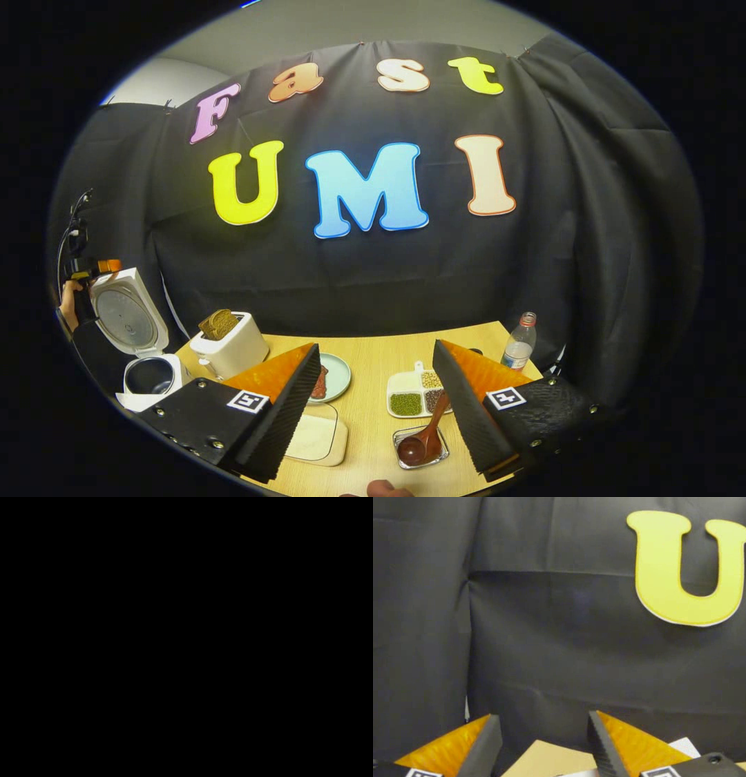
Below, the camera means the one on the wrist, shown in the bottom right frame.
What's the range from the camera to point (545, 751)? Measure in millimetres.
Somewhere near 655 mm.
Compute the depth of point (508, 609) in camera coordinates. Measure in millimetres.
I'd estimate 703 mm.
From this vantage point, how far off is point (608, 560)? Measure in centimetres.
58.3 cm, roughly.
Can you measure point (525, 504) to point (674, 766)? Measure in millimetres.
Somewhere around 796 mm.
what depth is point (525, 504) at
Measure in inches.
About 24.6 in.
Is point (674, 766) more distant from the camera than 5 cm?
Yes.
